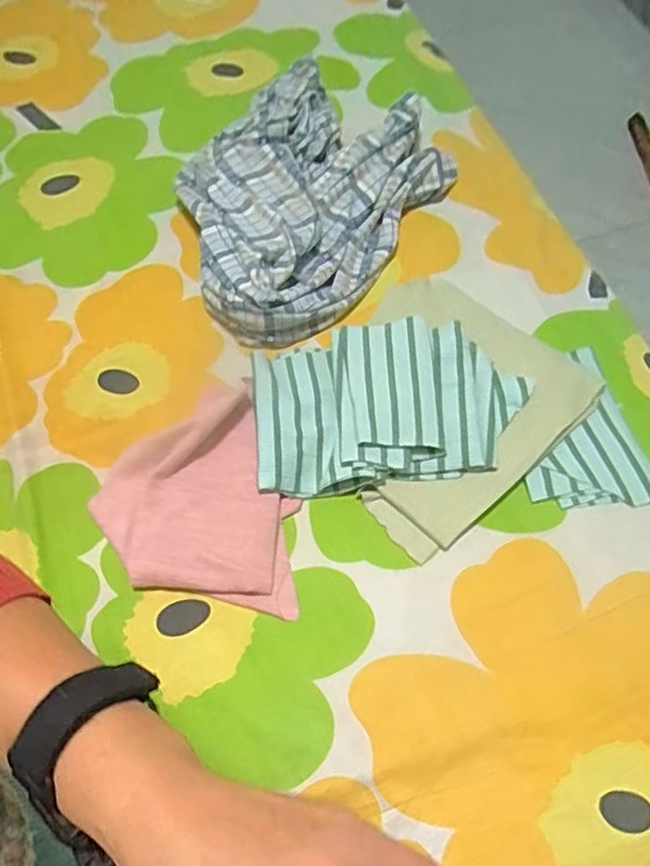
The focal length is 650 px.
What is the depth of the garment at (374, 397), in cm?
69.2
